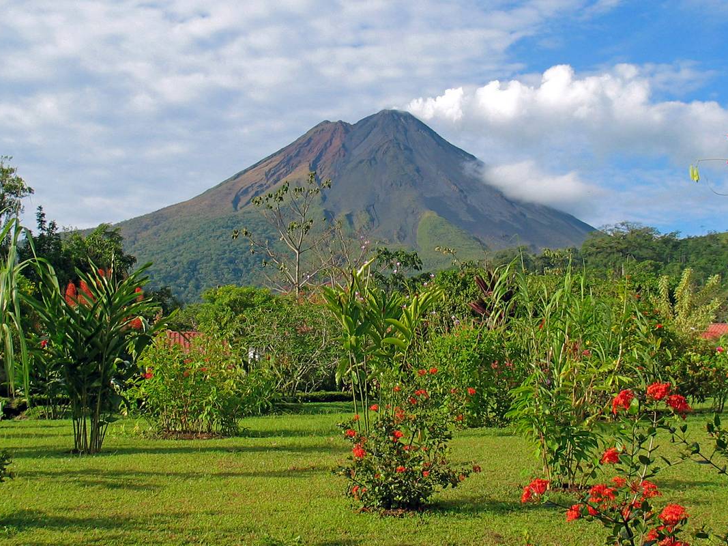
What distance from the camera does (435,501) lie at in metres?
5.57

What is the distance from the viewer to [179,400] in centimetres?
925

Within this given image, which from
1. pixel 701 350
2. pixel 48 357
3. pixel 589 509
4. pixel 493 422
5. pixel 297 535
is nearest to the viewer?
pixel 589 509

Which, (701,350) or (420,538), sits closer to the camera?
(420,538)

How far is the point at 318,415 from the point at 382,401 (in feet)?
18.8

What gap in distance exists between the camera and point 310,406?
51.1ft

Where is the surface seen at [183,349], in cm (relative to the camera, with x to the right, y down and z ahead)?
(-243, 102, 941)

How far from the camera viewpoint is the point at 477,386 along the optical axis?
10674mm

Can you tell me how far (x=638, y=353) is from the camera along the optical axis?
27.4ft

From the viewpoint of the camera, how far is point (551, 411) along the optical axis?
5602 millimetres

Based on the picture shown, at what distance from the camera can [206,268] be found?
77.1 meters

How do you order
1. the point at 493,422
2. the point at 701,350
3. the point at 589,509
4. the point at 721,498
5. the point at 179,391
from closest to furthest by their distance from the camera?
1. the point at 589,509
2. the point at 721,498
3. the point at 179,391
4. the point at 493,422
5. the point at 701,350

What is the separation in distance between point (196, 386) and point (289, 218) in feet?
91.7

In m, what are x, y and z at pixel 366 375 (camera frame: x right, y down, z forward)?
(0.02, 1.11, 7.62)

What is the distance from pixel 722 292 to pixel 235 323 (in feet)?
86.4

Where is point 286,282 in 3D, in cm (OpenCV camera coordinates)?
(-348, 41, 3129)

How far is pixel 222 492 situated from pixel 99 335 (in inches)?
101

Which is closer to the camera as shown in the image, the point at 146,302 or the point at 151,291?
the point at 146,302

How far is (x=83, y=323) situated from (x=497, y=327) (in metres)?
6.91

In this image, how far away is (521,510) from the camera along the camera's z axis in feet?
17.6

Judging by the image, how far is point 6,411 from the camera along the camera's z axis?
1292 cm

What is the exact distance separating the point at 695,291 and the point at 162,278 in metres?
59.3

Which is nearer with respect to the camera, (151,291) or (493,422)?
(493,422)
